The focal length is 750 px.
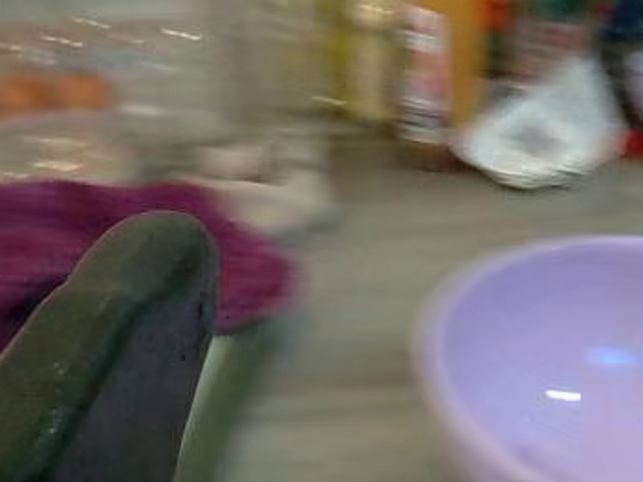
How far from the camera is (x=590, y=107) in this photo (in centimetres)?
53.8

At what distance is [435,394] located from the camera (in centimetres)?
19.6

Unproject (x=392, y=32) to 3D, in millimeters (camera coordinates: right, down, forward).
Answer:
(54, -158, 556)

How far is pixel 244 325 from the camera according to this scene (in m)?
0.32

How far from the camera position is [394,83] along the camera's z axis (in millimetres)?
546

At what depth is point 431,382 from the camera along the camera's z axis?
201 millimetres

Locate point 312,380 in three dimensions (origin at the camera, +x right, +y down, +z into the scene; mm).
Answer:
(-3, 57, 310)

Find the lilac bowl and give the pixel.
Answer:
[609,420]

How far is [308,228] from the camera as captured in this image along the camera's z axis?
1.412ft

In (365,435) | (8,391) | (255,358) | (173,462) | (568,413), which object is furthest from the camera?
(255,358)

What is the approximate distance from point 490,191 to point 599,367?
245 millimetres

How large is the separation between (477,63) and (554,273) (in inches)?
10.96

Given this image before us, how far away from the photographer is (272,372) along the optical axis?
0.32 m

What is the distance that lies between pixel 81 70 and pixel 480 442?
50.9cm

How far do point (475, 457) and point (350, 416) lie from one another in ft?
0.37

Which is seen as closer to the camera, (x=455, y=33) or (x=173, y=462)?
(x=173, y=462)

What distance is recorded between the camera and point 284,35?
0.56m

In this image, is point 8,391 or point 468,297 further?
point 468,297
